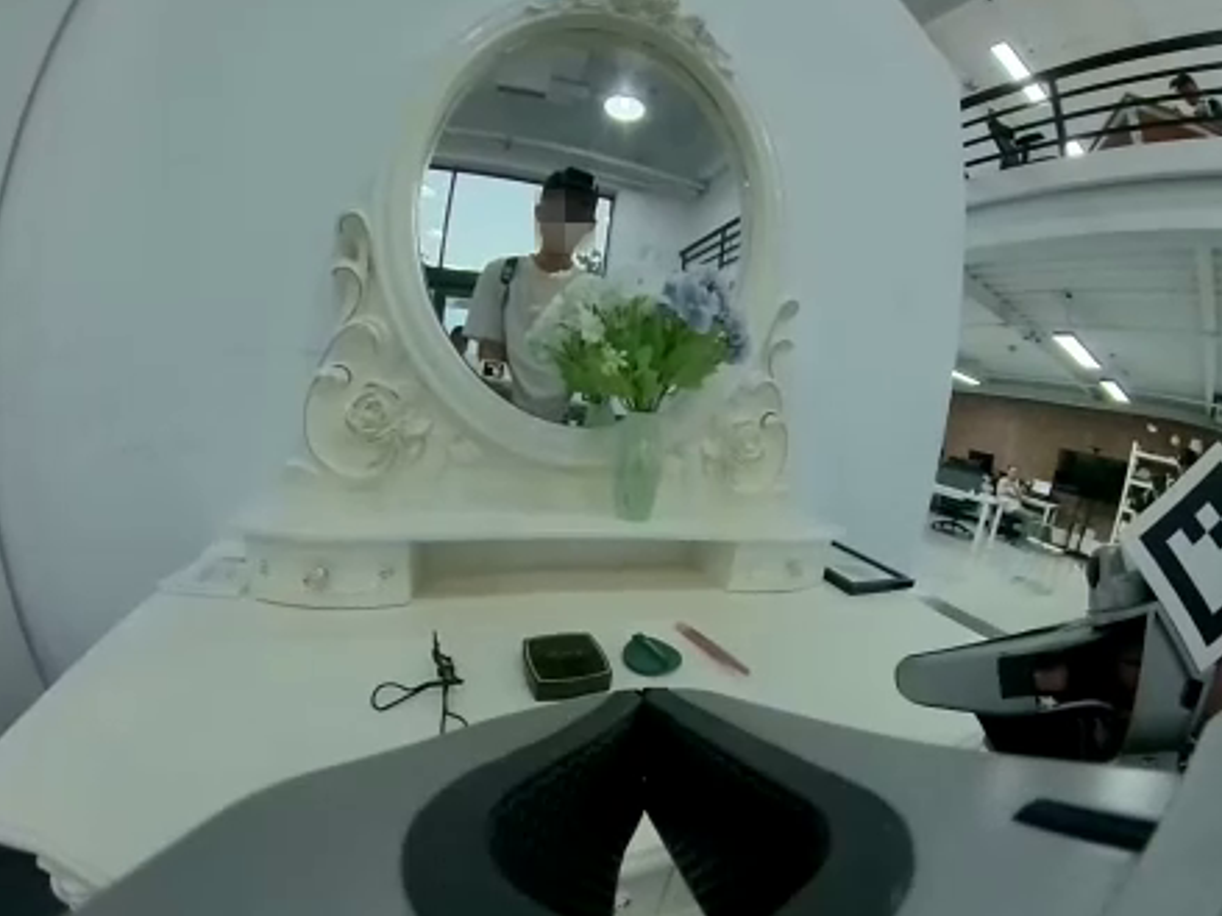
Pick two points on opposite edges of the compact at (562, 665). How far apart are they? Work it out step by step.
True size ≈ 7.0 cm
Opposite edges: (523, 670), (609, 660)
Size in pixels = √((609 - 523)² + (670 - 660)²) = 87 px
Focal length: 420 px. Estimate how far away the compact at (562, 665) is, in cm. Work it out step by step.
Depth = focal length · true size / size in pixels = 420 · 7.0 / 87 = 33.8 cm
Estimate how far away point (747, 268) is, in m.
0.566
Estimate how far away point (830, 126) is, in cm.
55.7
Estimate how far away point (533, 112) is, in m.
0.434
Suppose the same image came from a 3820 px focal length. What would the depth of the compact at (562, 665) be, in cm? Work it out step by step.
Depth = focal length · true size / size in pixels = 3820 · 7.0 / 87 = 307.4 cm
